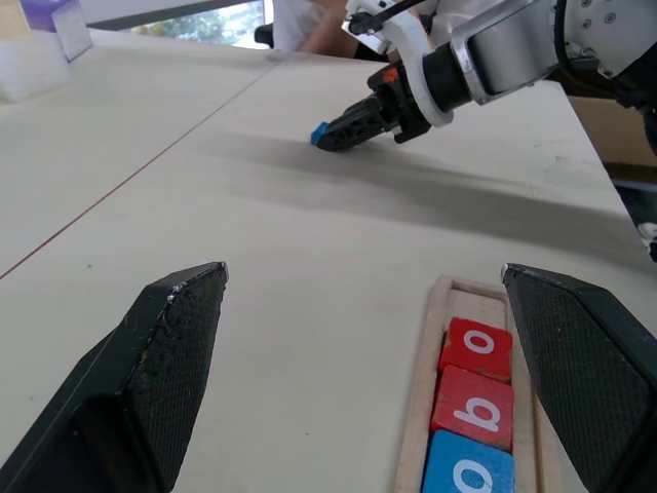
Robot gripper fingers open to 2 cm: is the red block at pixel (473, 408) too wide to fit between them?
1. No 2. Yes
2
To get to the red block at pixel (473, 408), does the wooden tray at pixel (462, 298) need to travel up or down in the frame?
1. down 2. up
1
